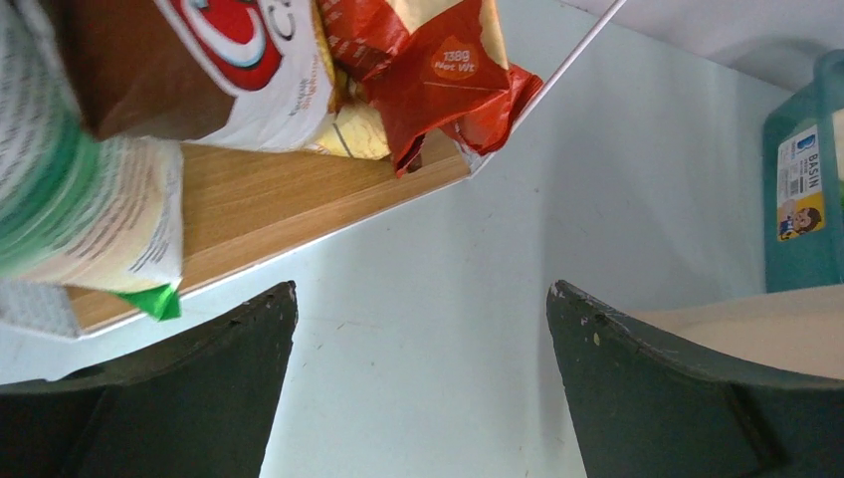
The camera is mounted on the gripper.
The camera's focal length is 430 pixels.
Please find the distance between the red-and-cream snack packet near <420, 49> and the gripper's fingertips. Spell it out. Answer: Fourteen centimetres
